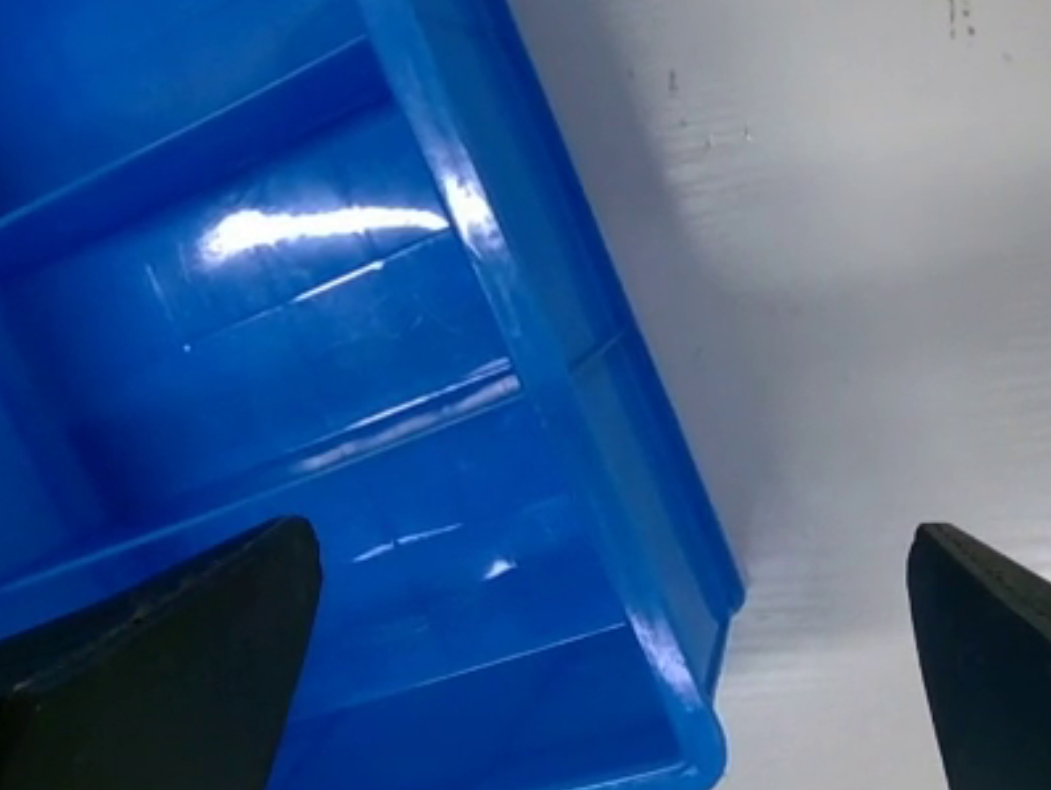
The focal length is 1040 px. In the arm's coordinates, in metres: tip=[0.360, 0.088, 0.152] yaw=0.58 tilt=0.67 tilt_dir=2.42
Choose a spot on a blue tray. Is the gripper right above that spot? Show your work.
Blue tray: pixel (194, 239)
Going straight down, the gripper lands at: (738, 369)
Offset right in the image ≈ -0.156 m
Offset up in the image ≈ 0.034 m
Image right, in the arm's axes = (cos(yaw), sin(yaw)) = (cos(0.58), sin(0.58)) = (0.836, 0.548)
Image up, in the arm's axes = (-sin(yaw), cos(yaw)) = (-0.548, 0.836)
Move = offset right × image right + offset up × image up = -0.156 × (0.836, 0.548) + 0.034 × (-0.548, 0.836) = (-0.149, -0.057) m
Goal = tip + move = (0.360, 0.088) + (-0.149, -0.057) = (0.211, 0.031) m
Length of the move = √((-0.149)² + (-0.057)²) = 0.160 m
Lined up (within 0.02 m)? 0.160 ≥ 0.02, so no
